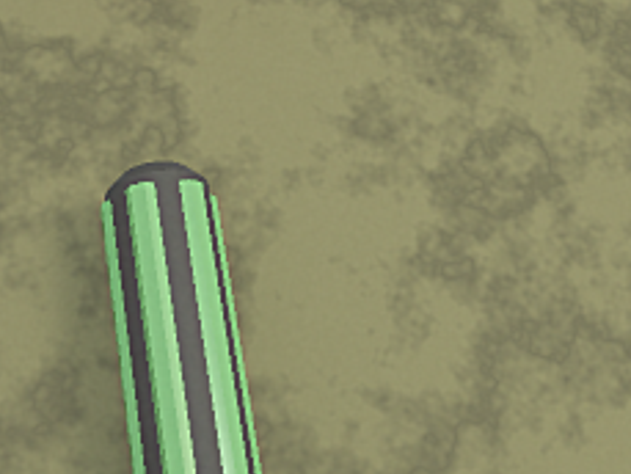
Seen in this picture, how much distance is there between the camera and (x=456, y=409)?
0.178 m

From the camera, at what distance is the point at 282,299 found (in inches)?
7.07

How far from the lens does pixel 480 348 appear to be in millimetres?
182

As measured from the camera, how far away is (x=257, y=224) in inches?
7.23

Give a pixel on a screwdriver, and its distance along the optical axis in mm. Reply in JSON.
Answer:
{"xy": [188, 414], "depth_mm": 152}

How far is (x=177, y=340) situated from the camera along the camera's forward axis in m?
0.156

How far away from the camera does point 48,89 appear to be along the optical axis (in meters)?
0.186
